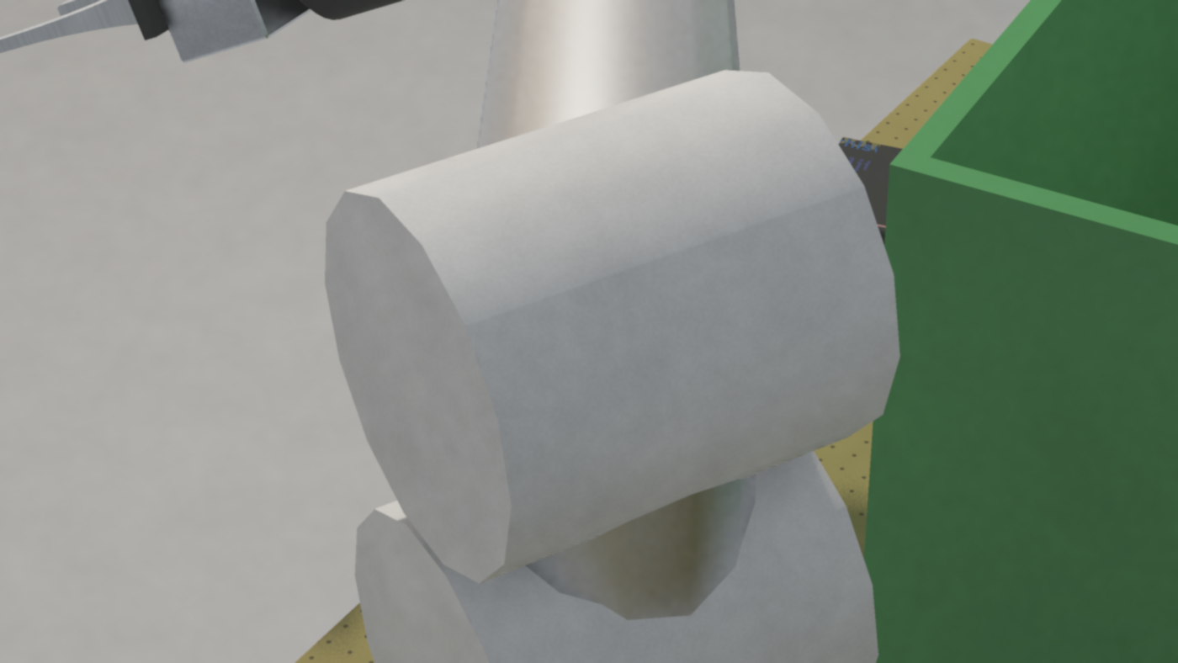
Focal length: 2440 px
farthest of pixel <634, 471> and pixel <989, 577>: pixel <989, 577>
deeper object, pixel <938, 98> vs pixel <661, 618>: pixel <938, 98>
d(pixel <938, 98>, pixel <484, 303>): 66 centimetres
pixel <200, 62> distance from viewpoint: 267 centimetres
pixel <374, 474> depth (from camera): 210 centimetres
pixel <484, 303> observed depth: 48 centimetres
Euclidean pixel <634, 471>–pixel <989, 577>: 25 centimetres
